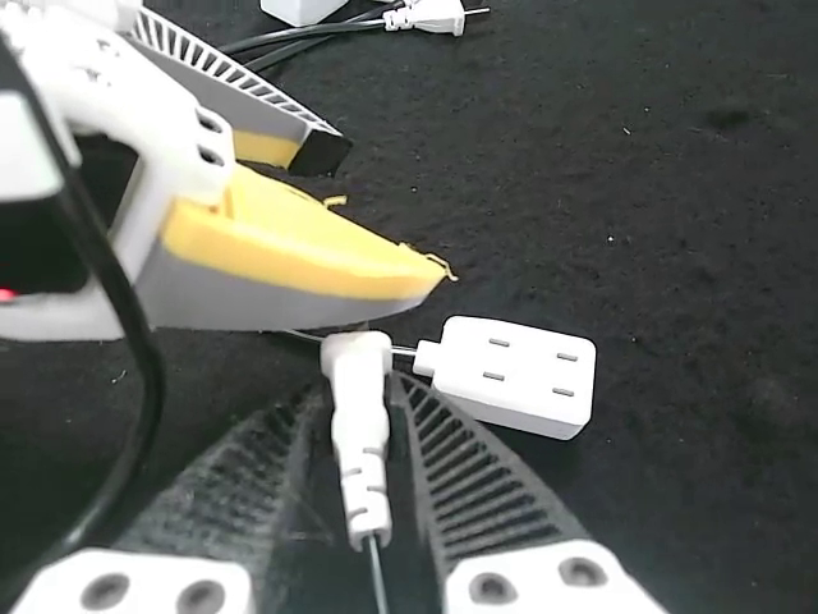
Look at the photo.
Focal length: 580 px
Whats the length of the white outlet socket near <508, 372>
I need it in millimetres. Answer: It's about 57mm long.
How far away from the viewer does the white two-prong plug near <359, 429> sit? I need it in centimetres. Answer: Looks like 11.0cm.
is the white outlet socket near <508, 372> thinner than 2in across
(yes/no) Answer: yes
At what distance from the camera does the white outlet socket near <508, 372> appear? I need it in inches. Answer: Close to 7.1in.
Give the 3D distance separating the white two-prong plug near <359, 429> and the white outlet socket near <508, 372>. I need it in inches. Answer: Close to 3.2in.
